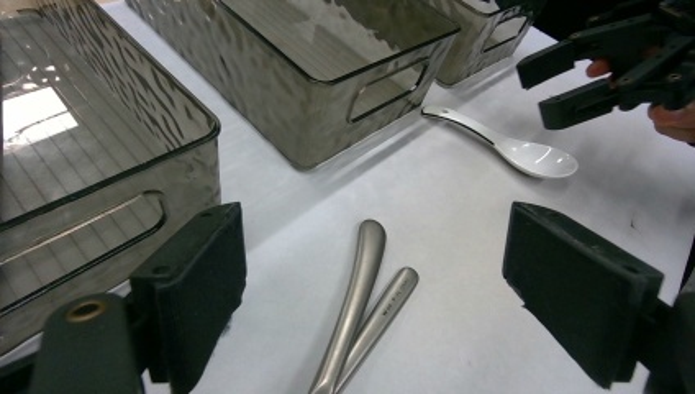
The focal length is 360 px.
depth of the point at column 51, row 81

24.7 cm

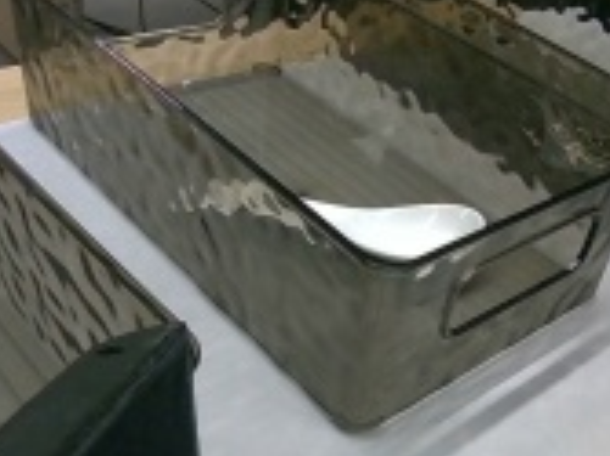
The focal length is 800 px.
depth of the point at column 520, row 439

27.5 cm

